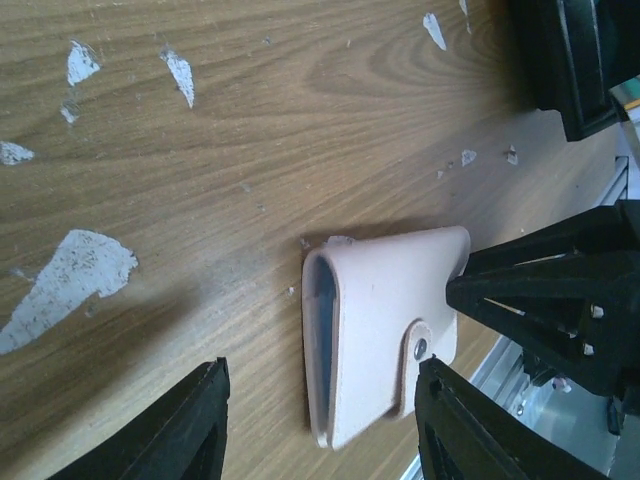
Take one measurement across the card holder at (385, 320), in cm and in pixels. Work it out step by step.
Real span ≈ 8.0 cm
Edges: (383, 237), (395, 418)
Span in the image = √((395 - 383)² + (418 - 237)²) = 181 px
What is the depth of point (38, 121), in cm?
8.5
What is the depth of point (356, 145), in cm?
15.7
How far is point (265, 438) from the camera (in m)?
0.139
